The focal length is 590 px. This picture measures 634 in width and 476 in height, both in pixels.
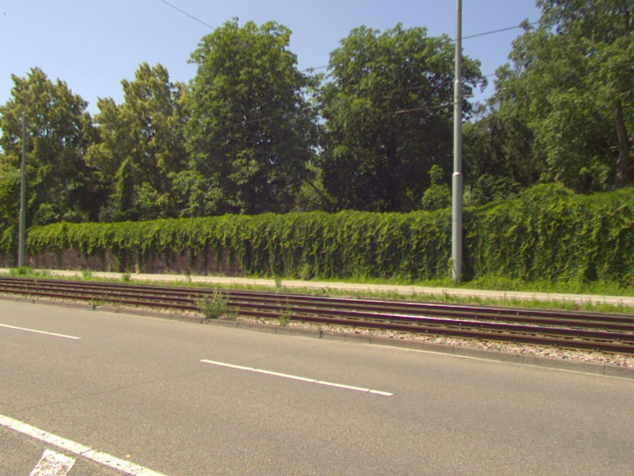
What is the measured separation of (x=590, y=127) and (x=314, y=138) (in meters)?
13.8

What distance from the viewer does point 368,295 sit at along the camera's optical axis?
1871cm

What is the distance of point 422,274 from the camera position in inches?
896

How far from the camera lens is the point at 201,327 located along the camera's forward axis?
11881 millimetres

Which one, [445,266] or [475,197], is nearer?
[445,266]

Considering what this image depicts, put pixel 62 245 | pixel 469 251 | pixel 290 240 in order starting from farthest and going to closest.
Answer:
pixel 62 245, pixel 290 240, pixel 469 251

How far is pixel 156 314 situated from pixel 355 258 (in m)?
11.9

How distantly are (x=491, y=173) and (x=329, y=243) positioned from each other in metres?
21.8

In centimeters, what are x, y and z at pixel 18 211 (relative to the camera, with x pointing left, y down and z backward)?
(2143, -189, -4081)

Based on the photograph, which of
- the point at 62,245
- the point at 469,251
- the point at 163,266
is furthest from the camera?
the point at 62,245

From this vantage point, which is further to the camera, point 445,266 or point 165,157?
point 165,157

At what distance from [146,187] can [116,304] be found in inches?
938

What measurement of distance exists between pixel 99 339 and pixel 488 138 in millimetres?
39251

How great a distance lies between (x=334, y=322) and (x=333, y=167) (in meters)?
21.1

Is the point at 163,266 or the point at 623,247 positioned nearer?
the point at 623,247

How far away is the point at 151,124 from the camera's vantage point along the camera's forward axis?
46.8 m

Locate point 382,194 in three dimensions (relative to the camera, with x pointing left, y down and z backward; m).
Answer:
(-3.52, -2.30, -32.98)

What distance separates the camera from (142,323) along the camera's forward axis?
12269 mm

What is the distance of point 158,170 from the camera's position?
142 feet

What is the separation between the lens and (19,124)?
151 ft

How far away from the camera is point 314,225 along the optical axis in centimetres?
2560

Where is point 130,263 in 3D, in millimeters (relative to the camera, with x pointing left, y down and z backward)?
(10762, 1445, -33415)

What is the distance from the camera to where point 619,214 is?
19.0m
